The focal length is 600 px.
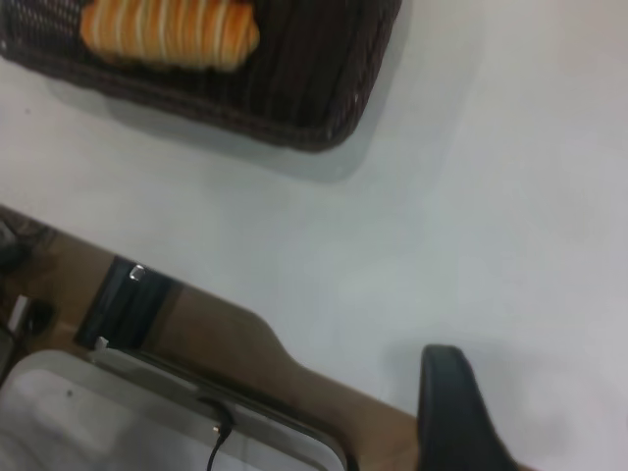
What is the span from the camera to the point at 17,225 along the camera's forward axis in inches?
61.06

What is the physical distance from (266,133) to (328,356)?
0.622 ft

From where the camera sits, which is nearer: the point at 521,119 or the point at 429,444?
the point at 429,444

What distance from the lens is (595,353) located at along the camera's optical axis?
1.535ft

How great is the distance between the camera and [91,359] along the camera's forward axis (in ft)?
2.990

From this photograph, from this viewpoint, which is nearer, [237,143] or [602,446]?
[602,446]

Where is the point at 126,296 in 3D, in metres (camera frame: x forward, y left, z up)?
(1.419, 0.432, -0.134)

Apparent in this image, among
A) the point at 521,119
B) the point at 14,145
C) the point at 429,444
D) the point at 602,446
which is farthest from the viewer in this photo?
the point at 14,145

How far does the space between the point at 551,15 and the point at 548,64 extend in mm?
44

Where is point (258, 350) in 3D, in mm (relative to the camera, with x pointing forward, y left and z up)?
(1433, 120, -265)

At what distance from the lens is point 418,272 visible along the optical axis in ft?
1.616

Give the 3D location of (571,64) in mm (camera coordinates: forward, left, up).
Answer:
(505, -220, 148)

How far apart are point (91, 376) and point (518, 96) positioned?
66.8 centimetres

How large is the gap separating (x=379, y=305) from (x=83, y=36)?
33.4 cm

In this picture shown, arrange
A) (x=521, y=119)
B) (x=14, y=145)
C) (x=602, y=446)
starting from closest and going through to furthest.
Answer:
(x=602, y=446) → (x=521, y=119) → (x=14, y=145)

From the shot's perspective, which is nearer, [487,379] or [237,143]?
[487,379]

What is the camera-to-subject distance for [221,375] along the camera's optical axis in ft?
4.709

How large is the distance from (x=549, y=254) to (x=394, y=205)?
0.129 meters

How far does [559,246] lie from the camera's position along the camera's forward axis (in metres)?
0.483

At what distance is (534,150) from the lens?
0.497 metres

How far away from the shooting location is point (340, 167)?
513 mm

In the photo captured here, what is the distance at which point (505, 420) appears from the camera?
18.43 inches

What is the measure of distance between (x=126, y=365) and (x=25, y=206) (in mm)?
548
